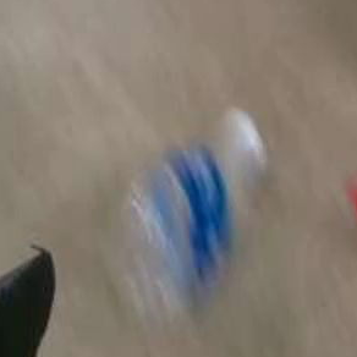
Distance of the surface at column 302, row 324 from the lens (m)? about 0.405 m
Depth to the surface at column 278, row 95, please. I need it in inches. about 21.8 in
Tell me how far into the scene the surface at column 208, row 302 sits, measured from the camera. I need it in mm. about 412 mm
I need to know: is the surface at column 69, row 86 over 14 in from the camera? yes
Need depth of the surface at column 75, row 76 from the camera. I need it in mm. about 548 mm
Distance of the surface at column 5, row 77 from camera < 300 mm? no
